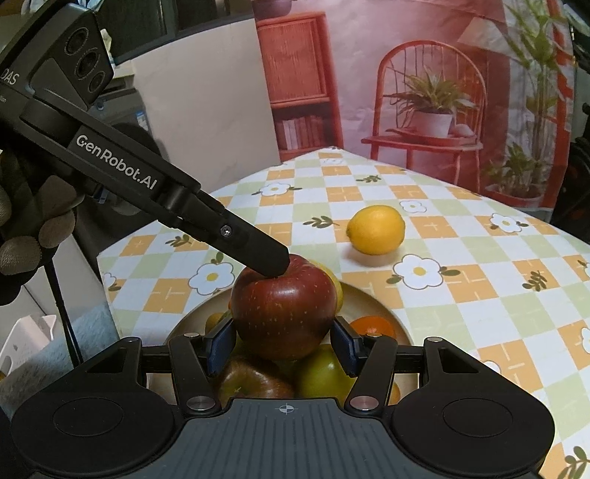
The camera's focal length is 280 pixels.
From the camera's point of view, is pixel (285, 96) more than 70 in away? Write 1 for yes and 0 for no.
0
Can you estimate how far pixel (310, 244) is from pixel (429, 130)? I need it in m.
Around 0.729 m
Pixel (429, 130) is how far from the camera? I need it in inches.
Around 31.3 in
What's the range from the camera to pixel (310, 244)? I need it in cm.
Around 33.8 cm
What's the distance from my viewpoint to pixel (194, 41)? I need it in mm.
Around 914 mm
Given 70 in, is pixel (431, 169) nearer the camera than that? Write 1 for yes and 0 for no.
1
